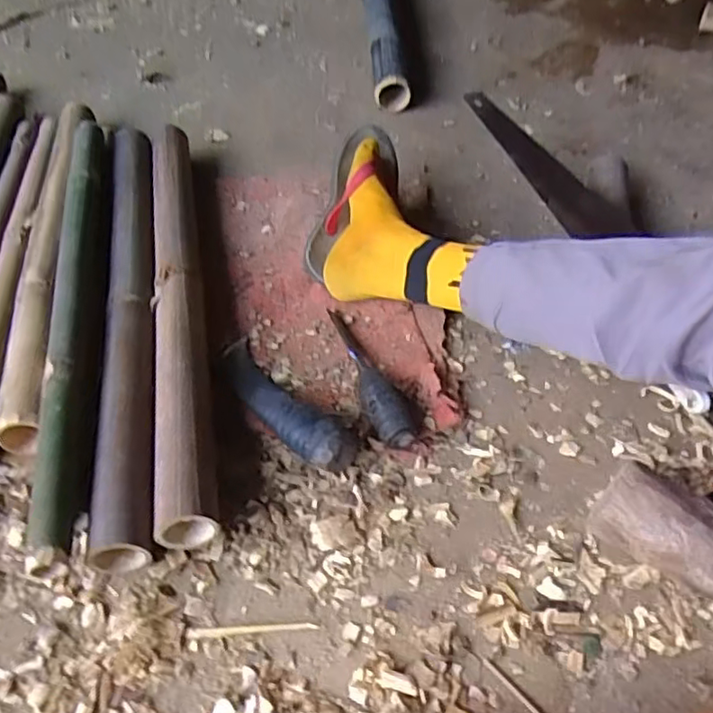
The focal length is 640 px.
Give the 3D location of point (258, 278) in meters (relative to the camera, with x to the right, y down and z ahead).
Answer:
(-0.115, -0.092, 0.749)

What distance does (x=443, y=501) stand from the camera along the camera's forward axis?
563mm

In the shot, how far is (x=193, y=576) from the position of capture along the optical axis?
51.8cm

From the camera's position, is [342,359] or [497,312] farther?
[342,359]

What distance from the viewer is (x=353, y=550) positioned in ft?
1.74

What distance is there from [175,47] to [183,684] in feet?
3.79

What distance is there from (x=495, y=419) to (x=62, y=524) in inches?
15.22

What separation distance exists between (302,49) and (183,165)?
55.3cm

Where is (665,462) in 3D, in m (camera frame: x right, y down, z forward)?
(0.280, 0.096, 0.578)

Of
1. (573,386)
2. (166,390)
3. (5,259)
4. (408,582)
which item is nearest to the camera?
(408,582)

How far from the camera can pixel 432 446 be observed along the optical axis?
1.963 feet

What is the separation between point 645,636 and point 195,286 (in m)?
0.52

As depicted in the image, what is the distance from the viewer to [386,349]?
0.67 m

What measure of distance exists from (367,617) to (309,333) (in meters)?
0.31

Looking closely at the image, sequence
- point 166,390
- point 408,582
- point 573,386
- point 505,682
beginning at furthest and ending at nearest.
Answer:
1. point 573,386
2. point 166,390
3. point 408,582
4. point 505,682

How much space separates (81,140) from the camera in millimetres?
853

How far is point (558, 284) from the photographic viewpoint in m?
0.55

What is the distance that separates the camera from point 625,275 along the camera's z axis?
0.50 m

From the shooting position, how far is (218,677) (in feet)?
1.53

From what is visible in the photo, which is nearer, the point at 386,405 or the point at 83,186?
the point at 386,405

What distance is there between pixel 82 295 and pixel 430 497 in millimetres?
392

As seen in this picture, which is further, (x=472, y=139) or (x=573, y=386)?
(x=472, y=139)

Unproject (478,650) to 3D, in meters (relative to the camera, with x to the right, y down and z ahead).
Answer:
(0.092, 0.221, 0.479)
